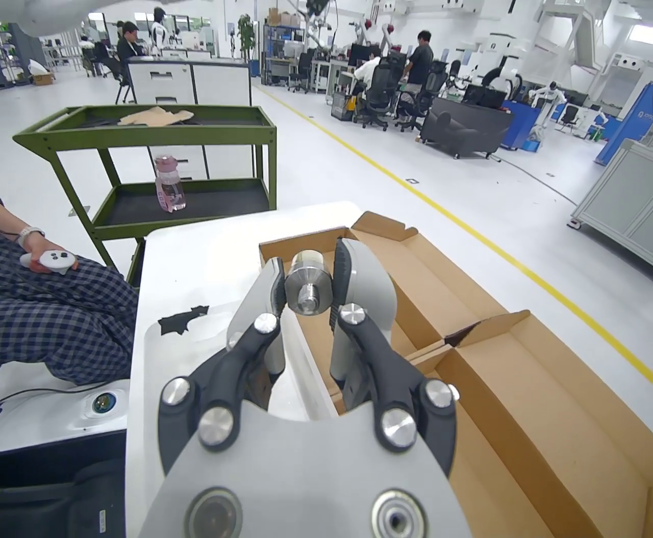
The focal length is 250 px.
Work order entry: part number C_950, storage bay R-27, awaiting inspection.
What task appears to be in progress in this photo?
A robotic gripper appears to be moving a part into or out of a cardboard box.
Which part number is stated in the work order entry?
The part number stated in the work order entry is C_950.
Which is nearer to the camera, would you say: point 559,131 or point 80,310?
Point 80,310
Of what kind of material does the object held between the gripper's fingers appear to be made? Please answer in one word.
Metal
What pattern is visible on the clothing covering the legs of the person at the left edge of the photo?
A dark checked pattern
